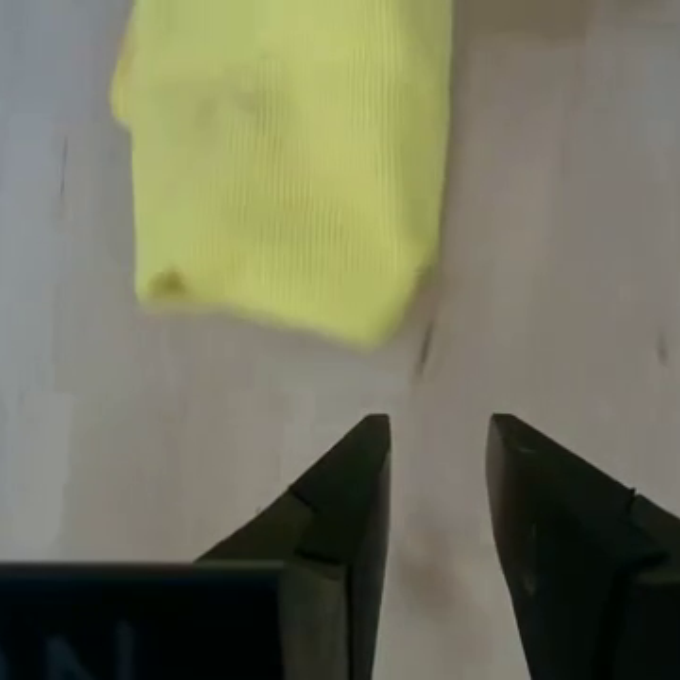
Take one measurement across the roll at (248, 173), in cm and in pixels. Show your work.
Real span ≈ 11.3 cm
Opposite edges: (133, 173), (444, 173)
Span in pixels = 444 − 133 = 311 px
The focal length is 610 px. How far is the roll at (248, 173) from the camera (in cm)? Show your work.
Distance from the camera = focal length × real span ÷ span in pixels = 610 × 11.3 ÷ 311 = 22.2 cm
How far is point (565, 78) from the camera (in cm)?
23.2
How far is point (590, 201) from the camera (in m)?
0.231
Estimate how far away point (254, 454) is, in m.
0.250
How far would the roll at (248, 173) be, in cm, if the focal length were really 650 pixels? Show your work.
Distance from the camera = focal length × real span ÷ span in pixels = 650 × 11.3 ÷ 311 = 23.6 cm
